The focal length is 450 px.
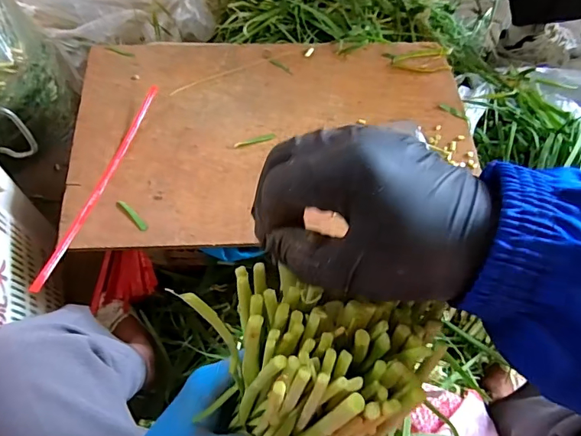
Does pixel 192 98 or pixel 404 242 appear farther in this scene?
pixel 192 98

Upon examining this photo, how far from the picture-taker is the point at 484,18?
47.33 inches

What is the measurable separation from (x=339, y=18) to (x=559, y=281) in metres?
0.83

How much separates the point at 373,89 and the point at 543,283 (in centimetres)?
60.8

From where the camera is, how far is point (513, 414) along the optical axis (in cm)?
60.4

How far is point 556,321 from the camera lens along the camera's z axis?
173 millimetres

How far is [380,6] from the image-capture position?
3.133ft

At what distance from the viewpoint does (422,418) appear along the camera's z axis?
0.55 meters

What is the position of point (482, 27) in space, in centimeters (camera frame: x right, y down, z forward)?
(50.1, -49.6, 118.3)

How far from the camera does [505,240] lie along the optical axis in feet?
0.57

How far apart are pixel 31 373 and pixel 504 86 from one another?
918mm

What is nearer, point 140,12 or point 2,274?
point 2,274

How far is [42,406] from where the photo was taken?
0.38 meters

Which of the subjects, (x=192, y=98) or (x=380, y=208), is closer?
(x=380, y=208)

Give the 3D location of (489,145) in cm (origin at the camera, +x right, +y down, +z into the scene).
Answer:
(36.3, -13.2, 82.8)

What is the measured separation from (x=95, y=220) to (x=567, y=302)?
0.59 m

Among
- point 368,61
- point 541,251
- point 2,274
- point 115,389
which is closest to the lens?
point 541,251

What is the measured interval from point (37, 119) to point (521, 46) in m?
1.04

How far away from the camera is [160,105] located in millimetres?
702

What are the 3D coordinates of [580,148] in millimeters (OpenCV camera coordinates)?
(457, -109, 719)

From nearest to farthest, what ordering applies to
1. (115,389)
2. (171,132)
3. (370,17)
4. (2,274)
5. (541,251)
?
(541,251) → (115,389) → (2,274) → (171,132) → (370,17)

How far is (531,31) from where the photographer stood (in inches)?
39.83

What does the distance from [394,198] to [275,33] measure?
82.6 centimetres
